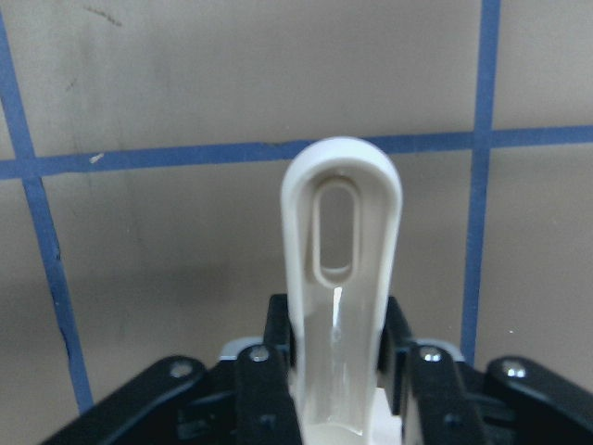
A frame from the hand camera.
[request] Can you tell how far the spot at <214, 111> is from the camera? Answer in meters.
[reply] The spot at <214, 111> sits about 0.216 meters away.
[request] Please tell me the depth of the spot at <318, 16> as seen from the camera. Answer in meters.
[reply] About 0.209 meters.
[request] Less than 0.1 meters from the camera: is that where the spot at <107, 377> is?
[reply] no
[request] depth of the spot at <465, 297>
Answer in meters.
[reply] Maybe 0.248 meters.
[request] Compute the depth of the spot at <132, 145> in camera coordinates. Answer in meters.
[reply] Around 0.218 meters.
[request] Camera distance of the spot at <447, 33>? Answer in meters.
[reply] 0.214 meters, roughly.
